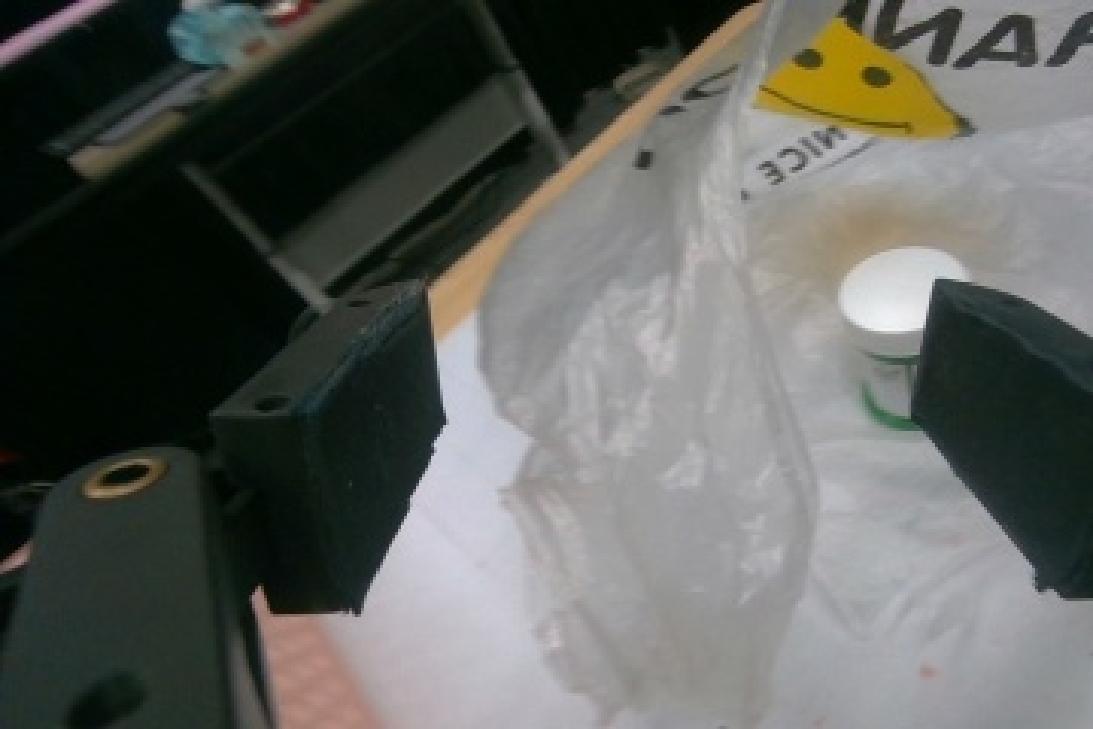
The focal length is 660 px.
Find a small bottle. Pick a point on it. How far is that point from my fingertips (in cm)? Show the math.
Where the fingertips would meet: at (674, 337), depth ~ 10.8 cm
Small bottle: at (220, 34), depth ~ 105.9 cm
Ahead = object depth - fingertip depth = 105.9 - 10.8 = 95.1 cm
Right of the fingertips ~ -69.3 cm
Down from the fingertips ~ -53.2 cm
Straight-line distance = sqrt(ahead**2 + right**2 + down**2) = sqrt(95.1**2 + (-69.3)**2 + (-53.2)**2) = 129.1 cm
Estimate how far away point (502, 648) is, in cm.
24.4
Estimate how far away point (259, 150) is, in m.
1.396
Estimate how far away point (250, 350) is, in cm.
157.5
